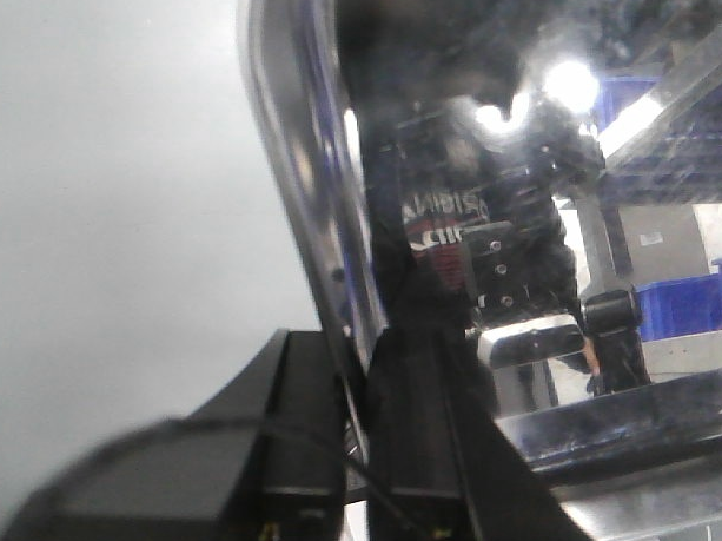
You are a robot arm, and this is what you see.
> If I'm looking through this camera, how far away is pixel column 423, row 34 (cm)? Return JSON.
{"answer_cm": 17.6}
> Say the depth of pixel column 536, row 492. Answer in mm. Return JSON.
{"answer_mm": 72}
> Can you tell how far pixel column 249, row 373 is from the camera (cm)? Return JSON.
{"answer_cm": 9.5}
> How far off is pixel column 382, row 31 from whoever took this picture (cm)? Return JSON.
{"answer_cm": 17.4}
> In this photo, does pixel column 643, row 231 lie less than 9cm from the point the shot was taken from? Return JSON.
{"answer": false}
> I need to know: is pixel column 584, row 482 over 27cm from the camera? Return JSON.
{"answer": false}
